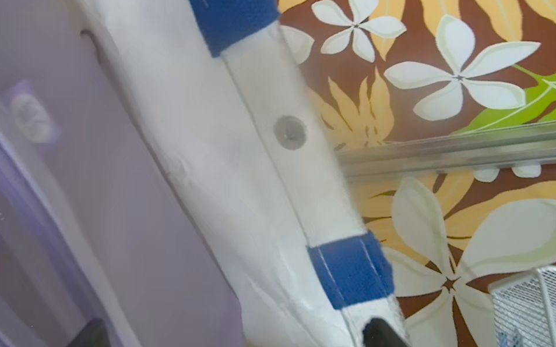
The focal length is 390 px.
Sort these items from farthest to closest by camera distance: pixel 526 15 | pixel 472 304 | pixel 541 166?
pixel 541 166, pixel 472 304, pixel 526 15

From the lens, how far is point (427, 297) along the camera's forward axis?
48.0 centimetres

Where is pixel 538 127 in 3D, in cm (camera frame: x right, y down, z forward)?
(29.0, -5.2, 47.4)

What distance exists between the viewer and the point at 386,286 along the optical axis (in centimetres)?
21.4

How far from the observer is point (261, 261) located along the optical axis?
9.18 inches

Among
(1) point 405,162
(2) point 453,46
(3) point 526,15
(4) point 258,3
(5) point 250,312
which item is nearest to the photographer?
(4) point 258,3

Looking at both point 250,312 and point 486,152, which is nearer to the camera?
point 250,312

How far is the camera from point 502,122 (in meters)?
0.489

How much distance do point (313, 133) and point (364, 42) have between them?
298mm

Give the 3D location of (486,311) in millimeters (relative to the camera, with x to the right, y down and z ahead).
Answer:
(206, 125, 441)

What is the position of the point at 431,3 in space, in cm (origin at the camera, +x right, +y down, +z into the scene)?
(14.7, -15.6, 38.2)

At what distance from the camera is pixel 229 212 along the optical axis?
0.728 feet

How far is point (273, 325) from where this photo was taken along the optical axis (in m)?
0.263

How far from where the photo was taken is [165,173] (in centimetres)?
22.7

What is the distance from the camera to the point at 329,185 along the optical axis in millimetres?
192

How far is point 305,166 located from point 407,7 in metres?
0.278

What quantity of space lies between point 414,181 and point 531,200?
0.439ft

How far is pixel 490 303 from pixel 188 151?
1.229 feet

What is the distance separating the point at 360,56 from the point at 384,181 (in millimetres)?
202

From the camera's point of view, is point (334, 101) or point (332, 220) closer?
point (332, 220)

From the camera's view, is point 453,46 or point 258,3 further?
point 453,46

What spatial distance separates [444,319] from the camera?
459 millimetres

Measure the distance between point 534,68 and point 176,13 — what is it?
0.394 m
